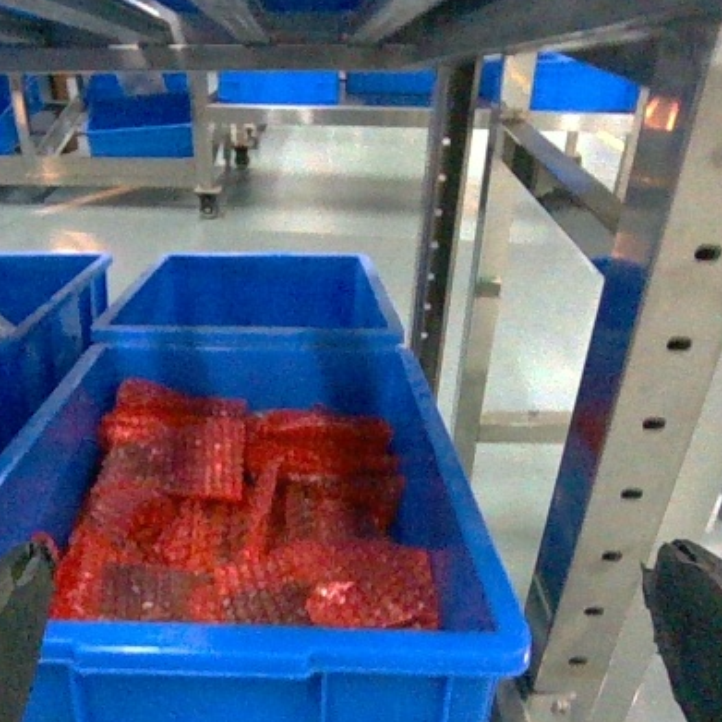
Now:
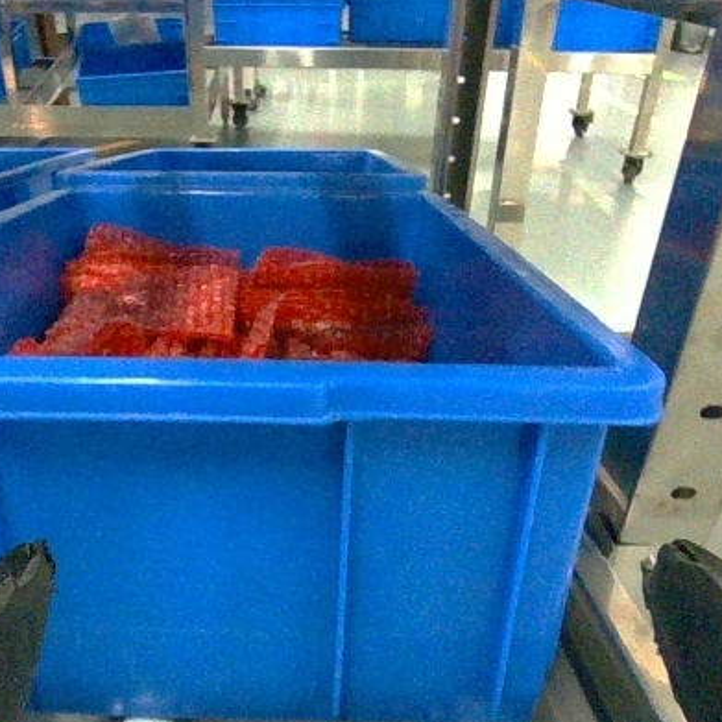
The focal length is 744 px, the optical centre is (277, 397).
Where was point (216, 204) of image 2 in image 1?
[226, 356]
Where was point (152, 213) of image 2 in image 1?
[173, 365]
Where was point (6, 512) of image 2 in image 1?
[95, 718]
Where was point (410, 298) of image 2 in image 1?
[386, 449]
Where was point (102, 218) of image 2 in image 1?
[131, 371]
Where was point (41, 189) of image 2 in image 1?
[72, 314]
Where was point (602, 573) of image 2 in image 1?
[518, 720]
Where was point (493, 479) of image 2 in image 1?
[419, 703]
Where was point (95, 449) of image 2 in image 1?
[157, 685]
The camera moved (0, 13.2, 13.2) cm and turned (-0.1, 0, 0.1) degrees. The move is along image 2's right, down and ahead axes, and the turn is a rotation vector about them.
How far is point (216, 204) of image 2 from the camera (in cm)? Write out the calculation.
Match in image 1: (226, 356)
Lens distortion: small
With the camera's turn undone = (226, 356) rotated by (0.1, 0, -0.1) degrees = (226, 355)
Parallax in y = 355 − 204 = 151 px
Pixels from centre = 355 − 397 = -42 px
Depth = (focal length × move down − pixels from centre × move ahead) ÷ parallax = (744 × 13.2 − (-42) × 13.2) ÷ 151 = (9820.8 − (-554.4)) ÷ 151 = 10375.2 ÷ 151 = 68.7 cm
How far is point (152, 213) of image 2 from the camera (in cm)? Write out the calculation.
Match in image 1: (173, 365)
Lens distortion: small
With the camera's turn undone = (173, 365) rotated by (0.1, 0, -0.1) degrees = (173, 364)
Parallax in y = 364 − 213 = 151 px
Pixels from centre = 364 − 397 = -33 px
Depth = (focal length × move down − pixels from centre × move ahead) ÷ parallax = (744 × 13.2 − (-33) × 13.2) ÷ 151 = (9820.8 − (-435.6)) ÷ 151 = 10256.4 ÷ 151 = 67.9 cm
